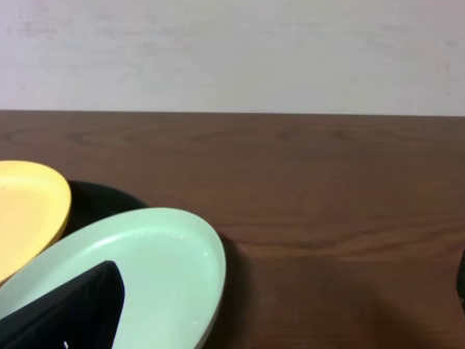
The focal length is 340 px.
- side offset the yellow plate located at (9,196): 29.1 centimeters to the left
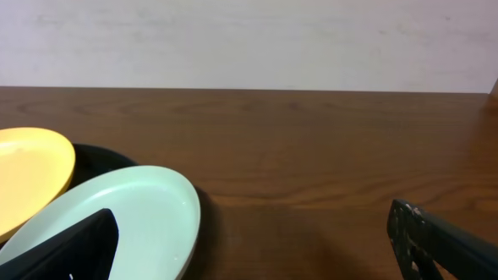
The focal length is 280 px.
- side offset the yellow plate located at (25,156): 29.0 centimeters to the left
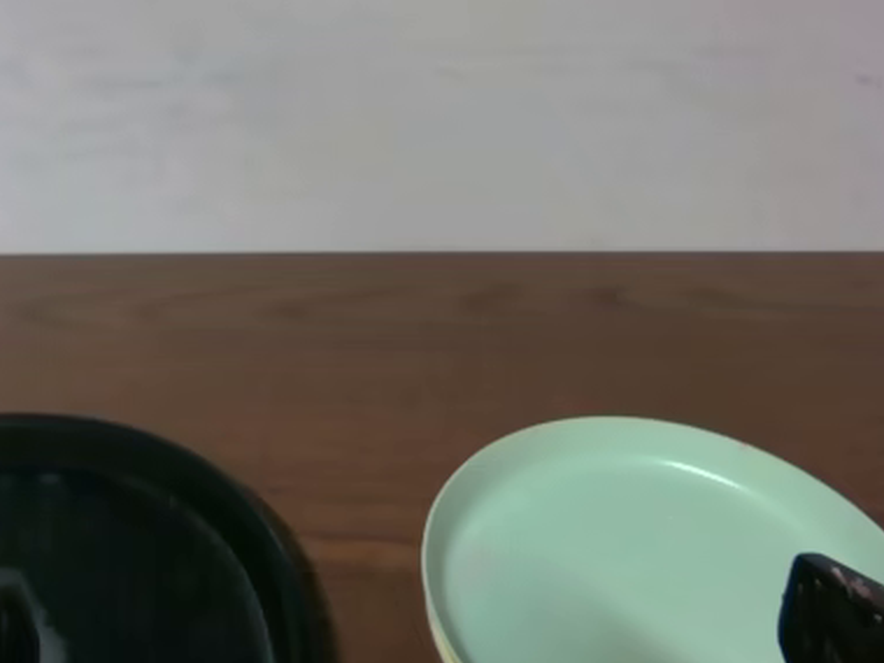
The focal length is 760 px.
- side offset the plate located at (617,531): 10.0 centimeters to the right
